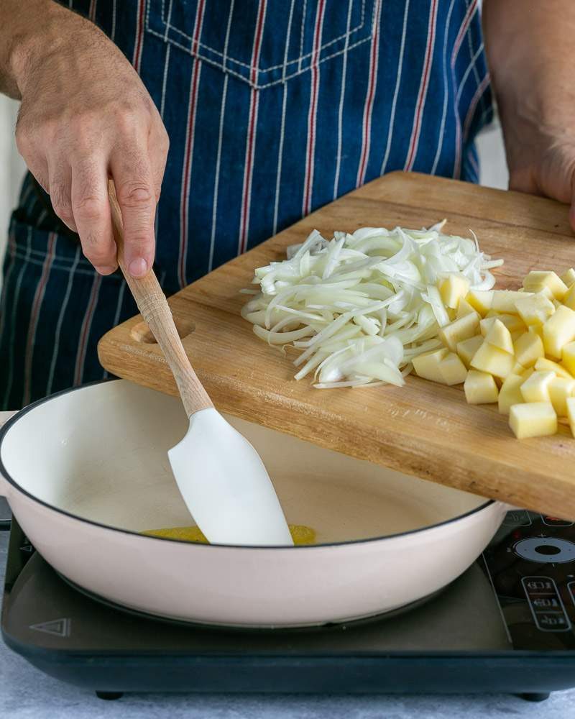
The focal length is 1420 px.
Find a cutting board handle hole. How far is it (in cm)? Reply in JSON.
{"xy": [149, 337], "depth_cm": 87.1}
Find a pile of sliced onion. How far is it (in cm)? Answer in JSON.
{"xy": [362, 300], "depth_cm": 85.0}
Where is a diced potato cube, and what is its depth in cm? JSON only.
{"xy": [532, 420], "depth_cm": 74.6}
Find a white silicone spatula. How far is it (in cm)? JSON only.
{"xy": [209, 439], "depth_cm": 76.5}
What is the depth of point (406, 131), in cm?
112.0
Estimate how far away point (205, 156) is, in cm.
105.9
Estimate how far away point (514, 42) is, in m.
1.15
